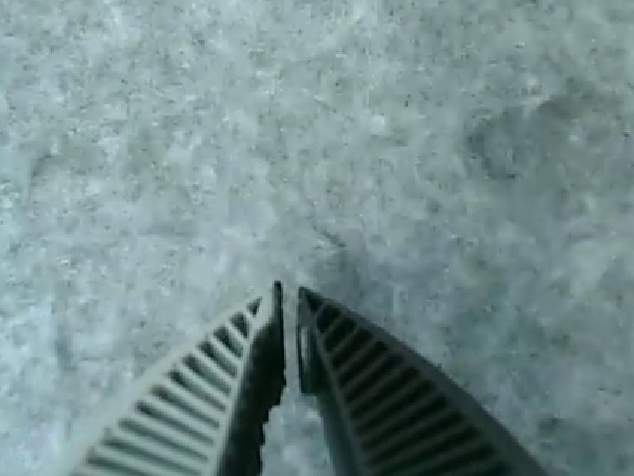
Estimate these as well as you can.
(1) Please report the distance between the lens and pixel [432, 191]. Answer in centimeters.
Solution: Pixel [432, 191] is at a depth of 16.9cm.
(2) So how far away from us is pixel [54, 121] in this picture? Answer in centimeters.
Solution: The z-distance from the camera to pixel [54, 121] is 18.2cm.
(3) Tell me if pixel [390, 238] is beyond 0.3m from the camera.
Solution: No.
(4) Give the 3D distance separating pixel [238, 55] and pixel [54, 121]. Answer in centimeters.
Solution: Going straight from pixel [238, 55] to pixel [54, 121] covers 5.2cm.
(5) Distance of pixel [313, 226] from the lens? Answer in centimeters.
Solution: Measured from the camera, pixel [313, 226] is 16.8cm away.
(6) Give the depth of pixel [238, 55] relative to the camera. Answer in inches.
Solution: In this image, the depth of pixel [238, 55] is roughly 7.3in.
